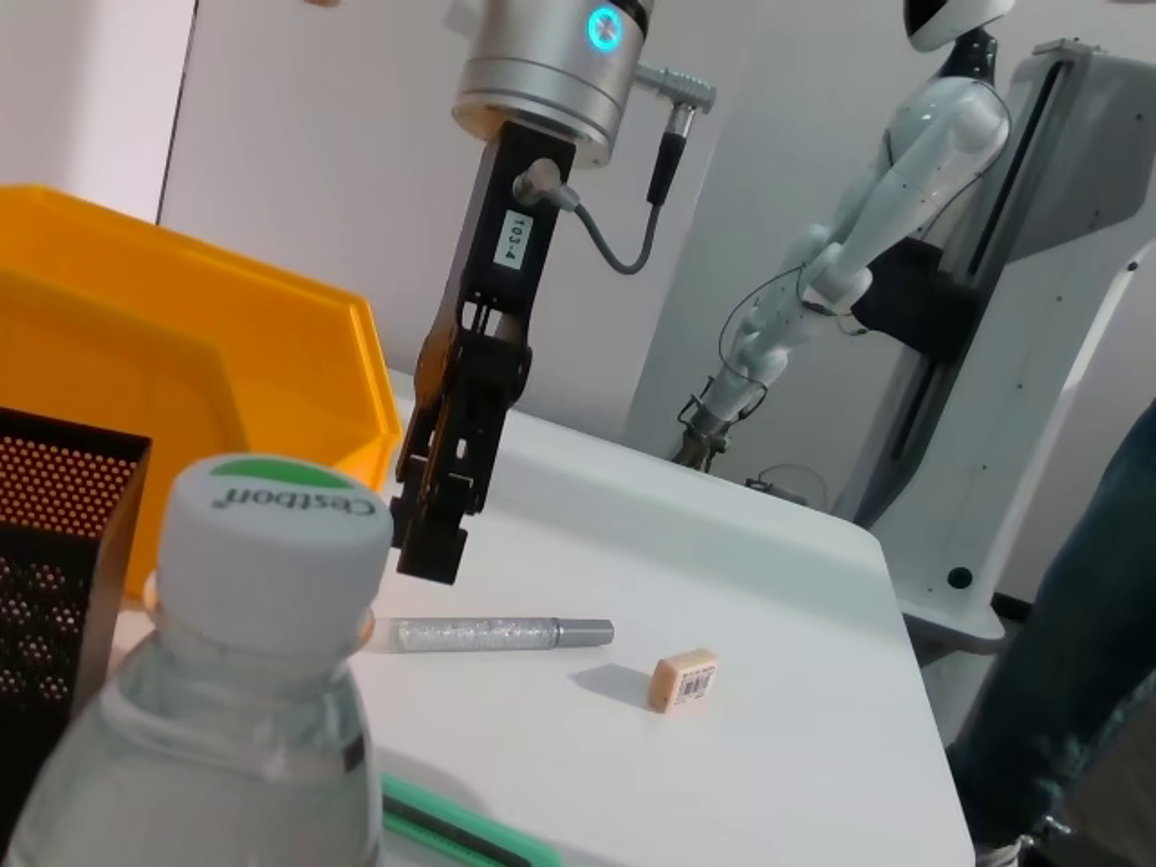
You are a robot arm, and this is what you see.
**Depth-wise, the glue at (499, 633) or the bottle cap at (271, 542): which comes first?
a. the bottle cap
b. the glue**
a

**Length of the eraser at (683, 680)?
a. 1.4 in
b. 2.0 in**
a

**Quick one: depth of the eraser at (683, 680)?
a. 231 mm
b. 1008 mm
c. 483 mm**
c

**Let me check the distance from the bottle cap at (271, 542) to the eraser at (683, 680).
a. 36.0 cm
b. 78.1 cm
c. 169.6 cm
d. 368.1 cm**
a

